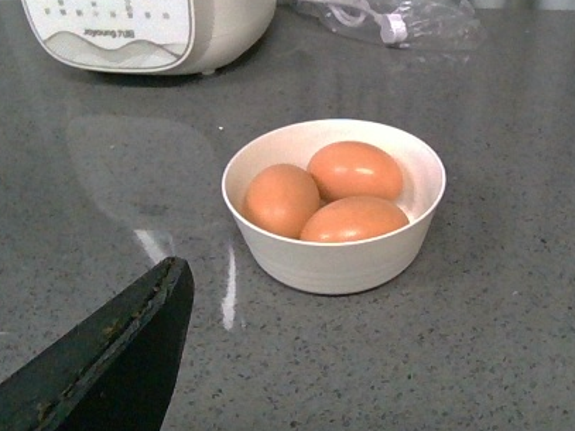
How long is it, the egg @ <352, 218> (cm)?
4.9 cm

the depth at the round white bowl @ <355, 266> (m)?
0.270 m

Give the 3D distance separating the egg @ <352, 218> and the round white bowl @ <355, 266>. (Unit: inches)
0.9 in

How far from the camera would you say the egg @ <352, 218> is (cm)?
27.5 cm

